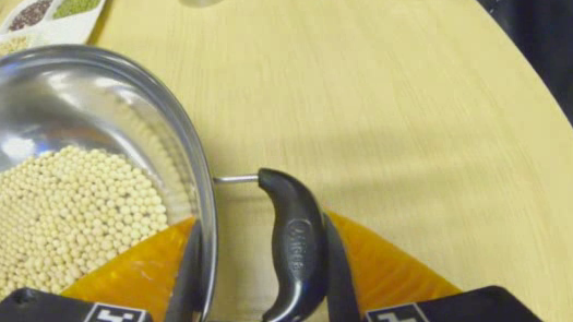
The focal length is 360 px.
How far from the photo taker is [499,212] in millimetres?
204

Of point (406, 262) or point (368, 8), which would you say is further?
point (368, 8)

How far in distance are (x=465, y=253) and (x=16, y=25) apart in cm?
52.3

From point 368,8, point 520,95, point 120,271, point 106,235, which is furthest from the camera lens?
point 368,8

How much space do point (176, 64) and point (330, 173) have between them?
170mm

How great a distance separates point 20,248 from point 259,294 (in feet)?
0.499

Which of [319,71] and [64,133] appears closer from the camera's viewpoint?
[64,133]

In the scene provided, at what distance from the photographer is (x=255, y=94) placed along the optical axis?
0.860 feet

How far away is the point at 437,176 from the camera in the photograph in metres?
0.221

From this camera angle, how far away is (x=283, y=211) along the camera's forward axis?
136mm

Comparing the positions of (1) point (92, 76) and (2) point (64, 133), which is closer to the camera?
(1) point (92, 76)

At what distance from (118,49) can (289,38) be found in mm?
169

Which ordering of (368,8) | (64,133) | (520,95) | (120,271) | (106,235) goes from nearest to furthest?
(120,271) < (106,235) < (64,133) < (520,95) < (368,8)

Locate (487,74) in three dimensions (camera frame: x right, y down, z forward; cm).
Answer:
(17.6, -7.3, 25.9)

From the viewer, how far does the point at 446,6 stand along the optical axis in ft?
0.998

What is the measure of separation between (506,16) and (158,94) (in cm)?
92.3

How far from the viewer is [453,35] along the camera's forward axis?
28.3 centimetres

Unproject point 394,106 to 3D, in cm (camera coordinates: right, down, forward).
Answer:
(8.1, -4.3, 25.0)

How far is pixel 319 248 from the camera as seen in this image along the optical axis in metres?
0.124

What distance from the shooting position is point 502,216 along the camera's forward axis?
0.202 meters

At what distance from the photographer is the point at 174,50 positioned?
29.1cm

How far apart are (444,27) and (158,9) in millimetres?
299

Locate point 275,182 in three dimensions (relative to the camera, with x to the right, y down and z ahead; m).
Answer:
(-0.004, 0.010, 0.145)
